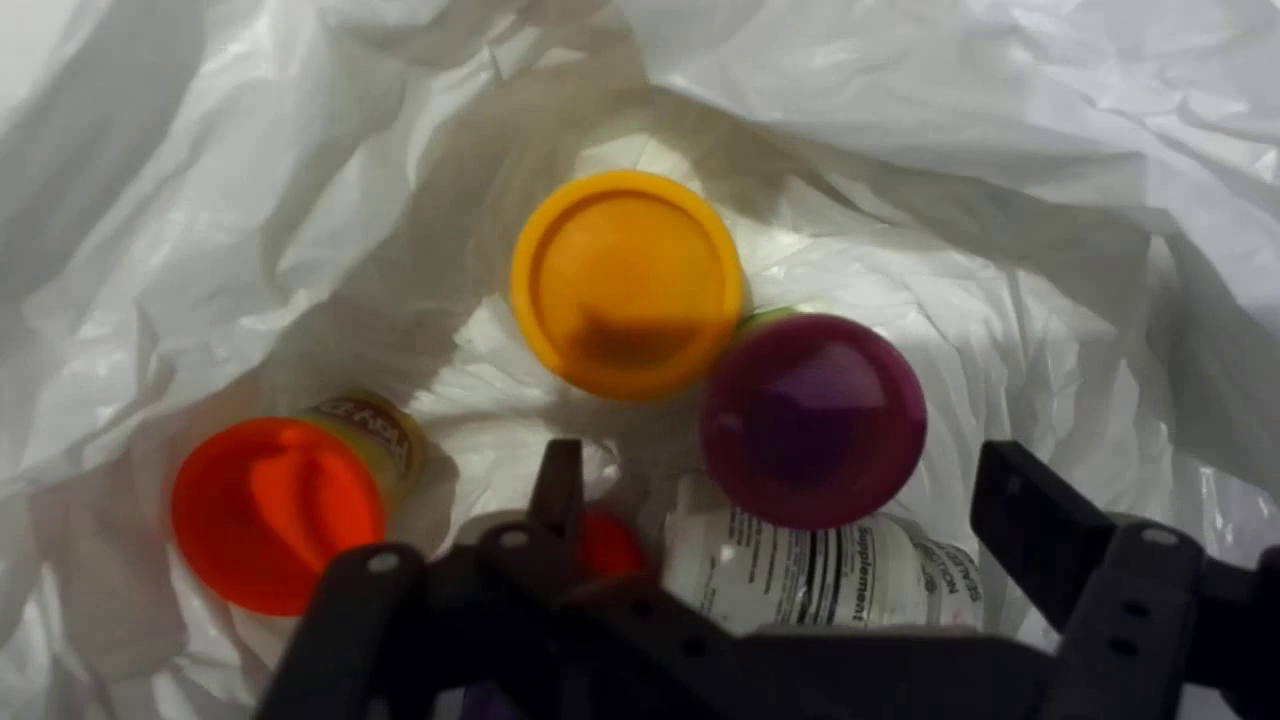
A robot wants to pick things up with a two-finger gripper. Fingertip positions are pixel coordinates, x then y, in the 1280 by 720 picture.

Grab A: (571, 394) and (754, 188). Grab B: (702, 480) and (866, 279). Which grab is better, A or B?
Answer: B

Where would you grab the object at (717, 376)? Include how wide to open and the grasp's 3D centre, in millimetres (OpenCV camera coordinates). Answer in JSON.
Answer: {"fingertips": [[645, 422], [793, 235]], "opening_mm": 61, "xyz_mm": [19, -8, 188]}

